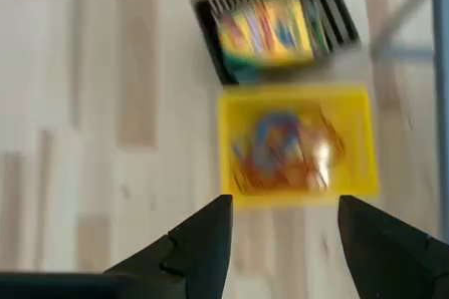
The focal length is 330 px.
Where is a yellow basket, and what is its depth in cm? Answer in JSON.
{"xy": [247, 101], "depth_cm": 35.1}
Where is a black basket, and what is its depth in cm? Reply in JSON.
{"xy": [207, 5], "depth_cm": 36.2}
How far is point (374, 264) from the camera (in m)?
0.08
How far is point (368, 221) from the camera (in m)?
0.08
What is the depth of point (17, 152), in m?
0.37
